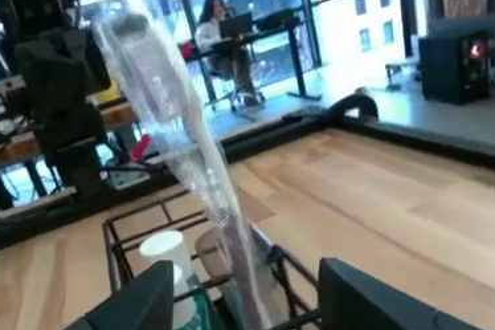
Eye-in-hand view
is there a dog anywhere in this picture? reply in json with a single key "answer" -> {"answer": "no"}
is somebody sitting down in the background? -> yes, there's a person sitting at a desk in the background.
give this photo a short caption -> a robot gripper's view of a black wire basket on a wooden table, with a long item in clear plastic sticking up out of it.
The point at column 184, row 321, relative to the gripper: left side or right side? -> In this image, the point at column 184, row 321 sits on the gripper's left.
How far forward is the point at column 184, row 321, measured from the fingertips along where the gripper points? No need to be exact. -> To be level with the point at column 184, row 321, the gripper must still advance 59 millimeters.
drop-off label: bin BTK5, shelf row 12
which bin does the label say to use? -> bin BTK5
